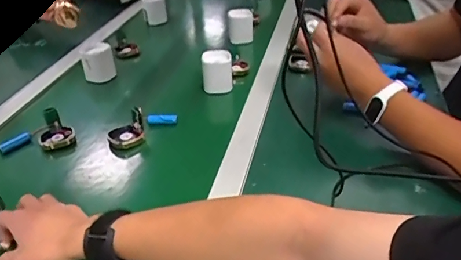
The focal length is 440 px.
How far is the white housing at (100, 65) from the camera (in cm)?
92.1
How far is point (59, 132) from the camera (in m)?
0.70
